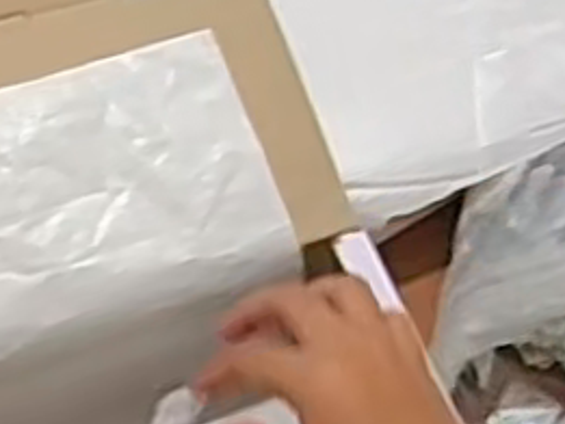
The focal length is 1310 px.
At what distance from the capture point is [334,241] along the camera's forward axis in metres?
0.599

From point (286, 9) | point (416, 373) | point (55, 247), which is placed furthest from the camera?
point (286, 9)

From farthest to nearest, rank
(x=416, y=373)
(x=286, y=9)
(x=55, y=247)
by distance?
(x=286, y=9) > (x=55, y=247) > (x=416, y=373)

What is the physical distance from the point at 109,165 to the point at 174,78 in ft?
0.173

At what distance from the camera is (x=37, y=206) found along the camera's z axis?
58.5 cm

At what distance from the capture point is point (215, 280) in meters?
0.593

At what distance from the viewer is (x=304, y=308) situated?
0.531 metres

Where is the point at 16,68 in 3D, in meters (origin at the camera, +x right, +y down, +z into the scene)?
(-0.125, -0.068, 0.611)

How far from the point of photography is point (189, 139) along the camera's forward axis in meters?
0.608

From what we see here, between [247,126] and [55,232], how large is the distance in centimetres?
10.3

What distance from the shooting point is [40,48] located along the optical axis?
24.21 inches

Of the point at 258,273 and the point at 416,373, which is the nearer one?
the point at 416,373

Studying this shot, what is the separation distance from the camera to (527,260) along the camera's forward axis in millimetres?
647

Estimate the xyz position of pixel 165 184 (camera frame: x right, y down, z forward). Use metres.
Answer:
(-0.054, -0.012, 0.601)

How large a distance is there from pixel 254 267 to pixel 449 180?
136 millimetres

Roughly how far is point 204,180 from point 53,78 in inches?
3.37

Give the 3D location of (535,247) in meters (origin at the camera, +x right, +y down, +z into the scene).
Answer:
(0.124, 0.018, 0.650)

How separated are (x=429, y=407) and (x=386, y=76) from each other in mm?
303

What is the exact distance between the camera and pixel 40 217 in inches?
22.99

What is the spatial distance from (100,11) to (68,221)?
106mm

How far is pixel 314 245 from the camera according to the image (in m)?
0.602
